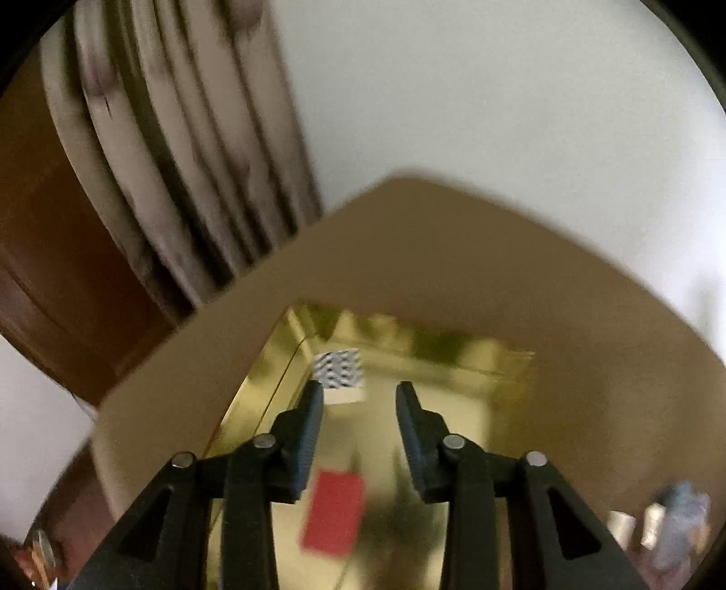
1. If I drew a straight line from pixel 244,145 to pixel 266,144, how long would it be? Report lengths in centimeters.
~5.1 cm.
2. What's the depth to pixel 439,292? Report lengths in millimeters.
~258 mm.
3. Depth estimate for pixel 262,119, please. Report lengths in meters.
~0.454 m.
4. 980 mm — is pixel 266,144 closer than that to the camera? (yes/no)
Yes.
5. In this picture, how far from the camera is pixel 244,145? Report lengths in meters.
~0.473 m.
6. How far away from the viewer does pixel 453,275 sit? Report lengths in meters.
~0.269 m.
